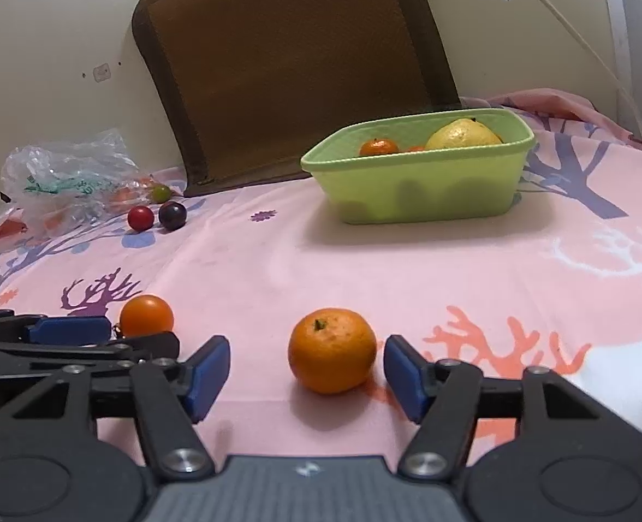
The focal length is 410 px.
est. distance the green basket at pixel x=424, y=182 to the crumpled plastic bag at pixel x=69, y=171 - 503 millimeters.
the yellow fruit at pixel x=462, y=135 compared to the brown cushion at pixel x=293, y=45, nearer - The yellow fruit.
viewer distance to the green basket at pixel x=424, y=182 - 259 millimeters.
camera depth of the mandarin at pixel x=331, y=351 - 152 millimeters.
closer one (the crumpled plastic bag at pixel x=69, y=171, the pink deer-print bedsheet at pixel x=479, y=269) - The pink deer-print bedsheet.
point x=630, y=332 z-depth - 140 millimeters.
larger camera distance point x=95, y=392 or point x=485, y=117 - Point x=485, y=117.
